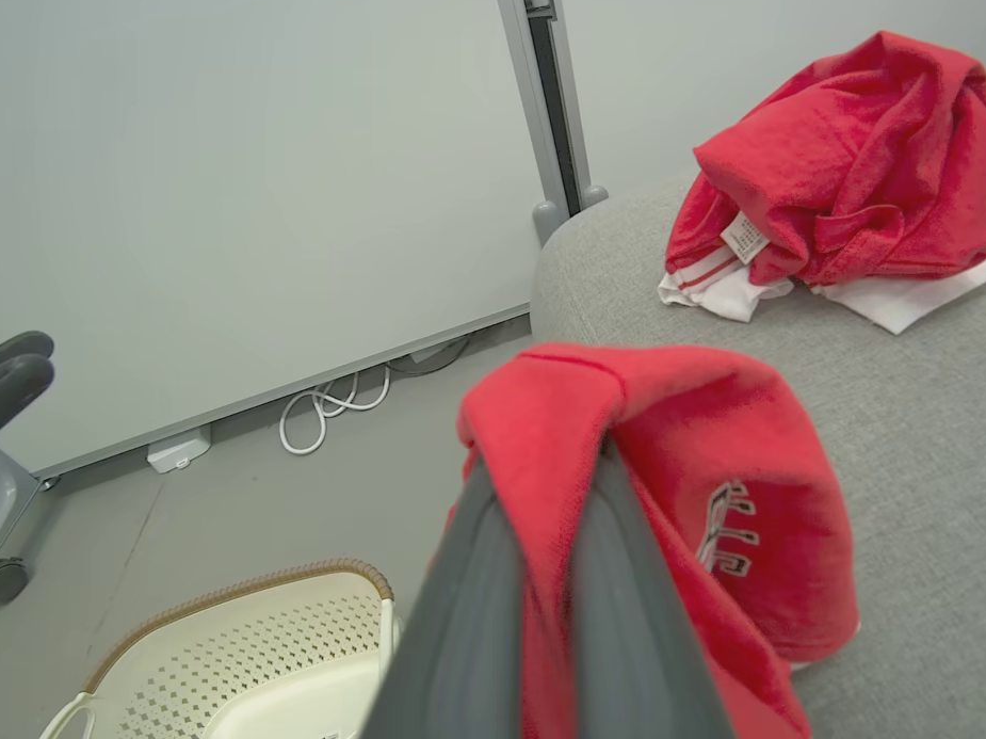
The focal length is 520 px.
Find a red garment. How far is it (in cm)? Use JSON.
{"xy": [858, 164], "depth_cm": 23.5}
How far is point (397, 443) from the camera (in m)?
0.80
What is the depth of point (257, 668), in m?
0.52
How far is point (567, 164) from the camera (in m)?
0.76
